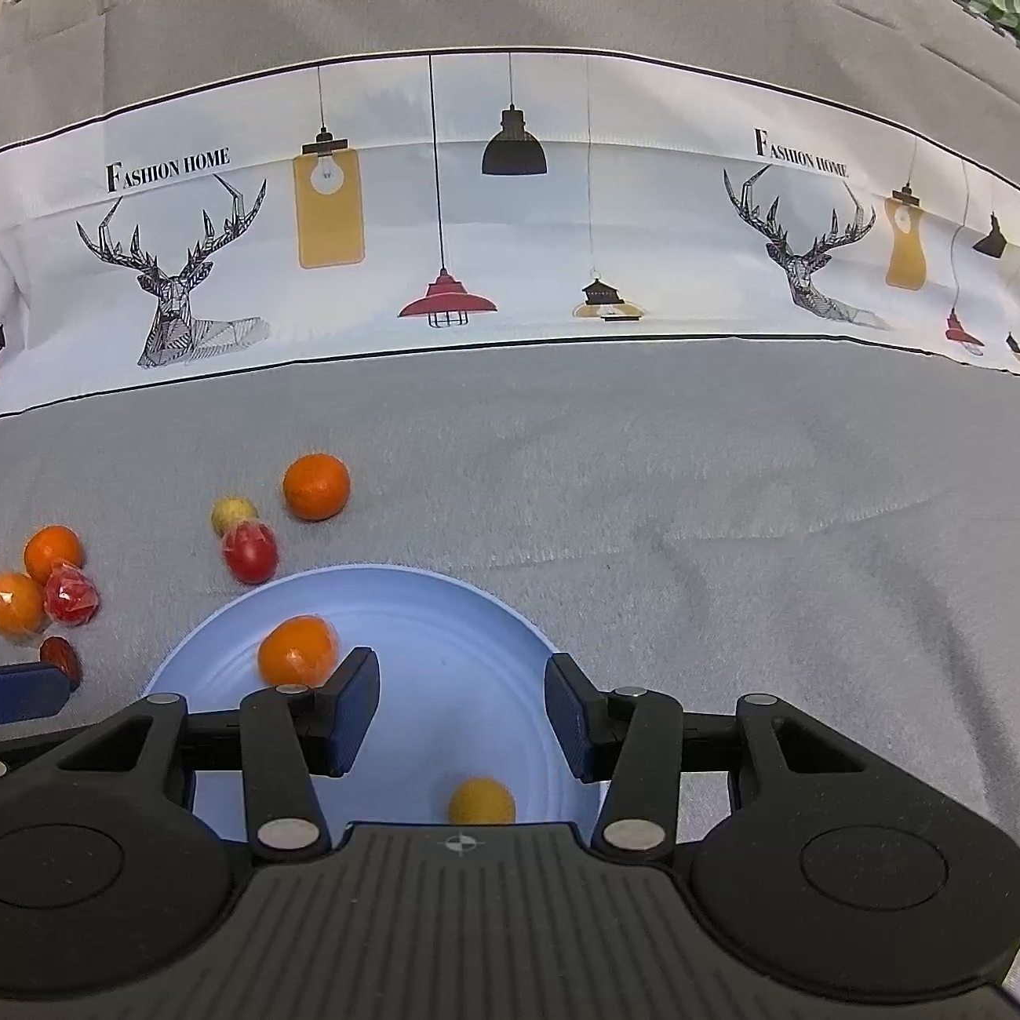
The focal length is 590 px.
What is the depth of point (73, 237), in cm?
42.9
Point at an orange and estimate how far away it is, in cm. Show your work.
Pixel: (318, 483)
Opposite edges: (282, 486), (349, 486)
Span in the image = 349 - 282 = 67 px
True span ≈ 3.9 cm
Distance from the camera = focal length * true span / span in the image = 590 * 3.9 / 67 = 34.3 cm
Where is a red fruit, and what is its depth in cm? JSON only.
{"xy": [248, 547], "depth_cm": 29.8}
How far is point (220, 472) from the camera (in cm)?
36.1
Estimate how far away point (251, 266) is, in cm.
48.2
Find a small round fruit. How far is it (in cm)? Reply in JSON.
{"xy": [300, 653], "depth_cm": 24.1}
